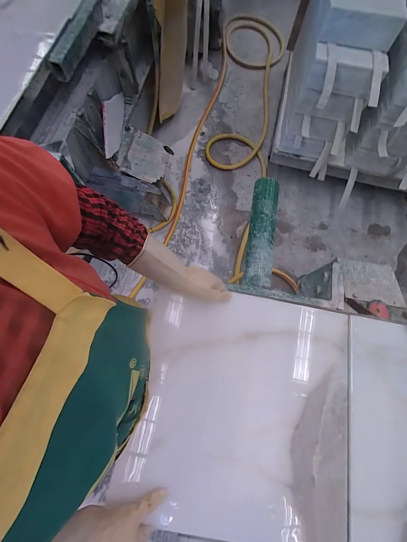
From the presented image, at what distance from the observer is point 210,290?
18.87 inches

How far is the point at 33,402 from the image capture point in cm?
18.4

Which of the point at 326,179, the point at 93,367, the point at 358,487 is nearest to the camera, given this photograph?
the point at 93,367

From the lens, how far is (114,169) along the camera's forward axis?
103.0 centimetres

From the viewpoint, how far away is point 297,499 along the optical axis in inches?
16.52

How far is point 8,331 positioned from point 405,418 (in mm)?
709

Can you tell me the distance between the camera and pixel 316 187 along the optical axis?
4.677ft

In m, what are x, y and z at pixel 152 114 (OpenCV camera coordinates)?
(-0.334, -1.037, 1.450)

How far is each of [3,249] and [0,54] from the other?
0.93 metres

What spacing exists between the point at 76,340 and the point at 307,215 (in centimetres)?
152.5

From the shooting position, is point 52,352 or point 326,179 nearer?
point 52,352

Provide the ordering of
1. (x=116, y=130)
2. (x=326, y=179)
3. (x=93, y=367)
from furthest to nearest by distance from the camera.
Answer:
(x=326, y=179)
(x=116, y=130)
(x=93, y=367)

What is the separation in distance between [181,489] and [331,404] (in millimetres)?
345

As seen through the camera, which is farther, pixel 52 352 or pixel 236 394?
pixel 236 394

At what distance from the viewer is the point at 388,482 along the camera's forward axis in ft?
1.44

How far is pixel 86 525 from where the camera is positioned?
342mm

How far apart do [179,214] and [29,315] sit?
1316 millimetres

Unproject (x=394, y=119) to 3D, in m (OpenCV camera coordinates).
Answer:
(0.871, -0.692, 0.997)

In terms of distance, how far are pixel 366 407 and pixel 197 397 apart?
36.5 centimetres

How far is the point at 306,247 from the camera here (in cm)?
139.0

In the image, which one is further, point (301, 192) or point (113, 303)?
point (301, 192)

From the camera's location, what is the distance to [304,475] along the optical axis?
16.97 inches

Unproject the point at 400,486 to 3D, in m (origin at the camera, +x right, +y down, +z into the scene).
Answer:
(0.396, 0.432, 0.439)
